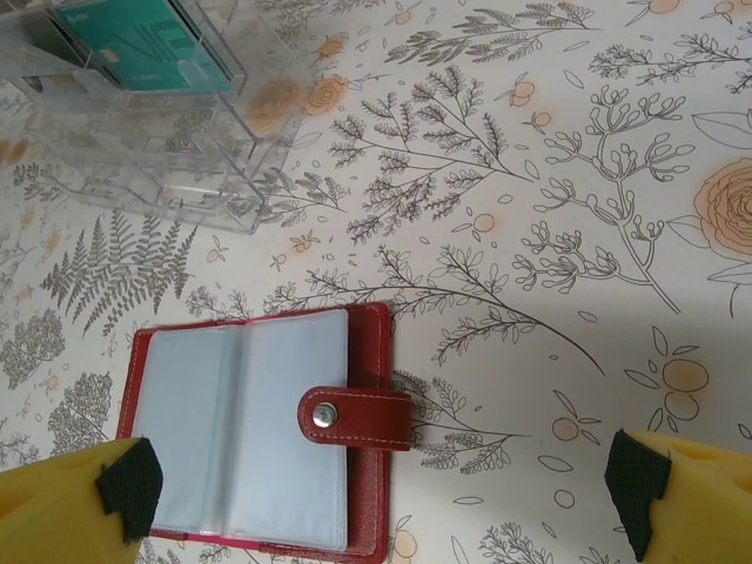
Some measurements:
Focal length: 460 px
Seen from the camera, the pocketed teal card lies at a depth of 23 cm.
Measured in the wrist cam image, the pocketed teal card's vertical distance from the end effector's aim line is 9 cm up.
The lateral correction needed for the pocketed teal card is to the left.
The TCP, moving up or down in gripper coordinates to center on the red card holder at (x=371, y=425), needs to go 5 cm down.
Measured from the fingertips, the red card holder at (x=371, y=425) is 8 cm away.
